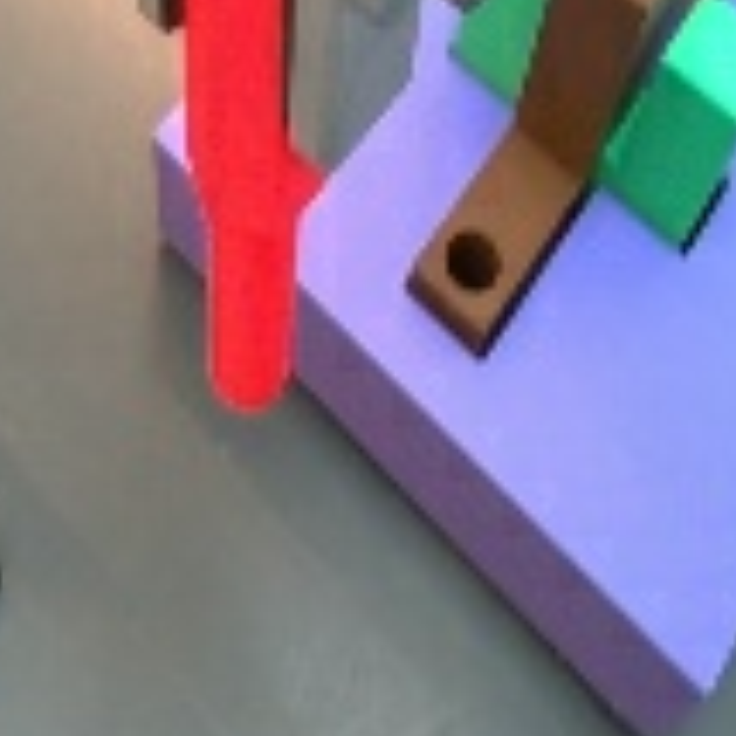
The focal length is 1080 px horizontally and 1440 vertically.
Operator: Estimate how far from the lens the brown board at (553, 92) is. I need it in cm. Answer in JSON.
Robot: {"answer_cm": 37.1}
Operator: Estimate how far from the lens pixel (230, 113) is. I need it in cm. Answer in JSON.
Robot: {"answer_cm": 14.6}
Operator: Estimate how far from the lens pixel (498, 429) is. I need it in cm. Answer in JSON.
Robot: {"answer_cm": 36.1}
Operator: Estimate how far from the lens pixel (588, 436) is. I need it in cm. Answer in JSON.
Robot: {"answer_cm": 36.4}
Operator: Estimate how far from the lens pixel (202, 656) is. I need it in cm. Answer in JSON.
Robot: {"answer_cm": 37.5}
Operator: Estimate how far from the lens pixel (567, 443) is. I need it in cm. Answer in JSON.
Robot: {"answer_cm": 36.3}
